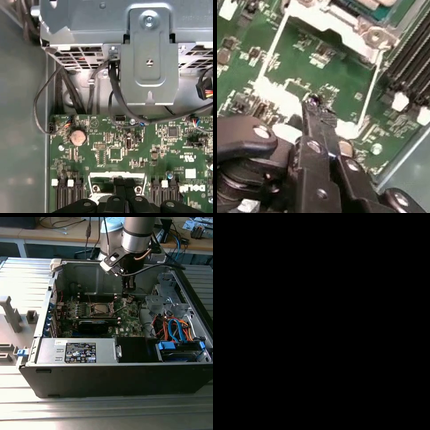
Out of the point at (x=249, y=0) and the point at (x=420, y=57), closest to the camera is the point at (x=249, y=0).
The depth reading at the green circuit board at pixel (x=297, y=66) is 8.7 inches.
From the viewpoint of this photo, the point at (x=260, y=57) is 8.5 inches away.
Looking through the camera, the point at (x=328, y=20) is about 7.9 inches away.
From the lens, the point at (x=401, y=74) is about 9.0 inches away.
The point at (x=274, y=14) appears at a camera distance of 8.1 inches.
